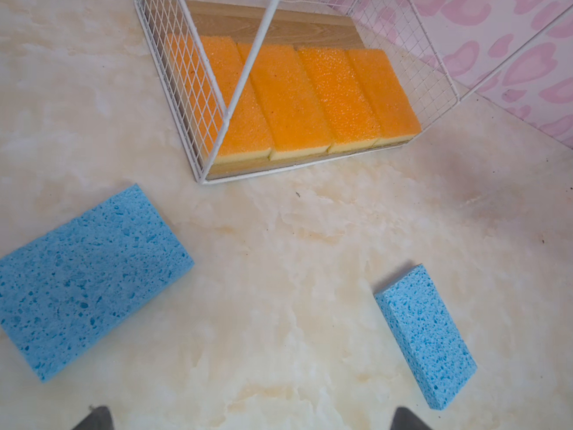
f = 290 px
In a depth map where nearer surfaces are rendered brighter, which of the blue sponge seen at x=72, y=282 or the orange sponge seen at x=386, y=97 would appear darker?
the orange sponge
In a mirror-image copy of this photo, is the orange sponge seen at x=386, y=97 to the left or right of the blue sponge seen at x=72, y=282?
left
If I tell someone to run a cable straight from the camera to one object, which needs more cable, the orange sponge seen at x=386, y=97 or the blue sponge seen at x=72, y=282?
the orange sponge
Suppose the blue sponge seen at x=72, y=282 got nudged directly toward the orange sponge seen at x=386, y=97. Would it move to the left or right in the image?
right
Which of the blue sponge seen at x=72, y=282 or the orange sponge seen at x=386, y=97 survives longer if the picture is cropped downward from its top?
the blue sponge
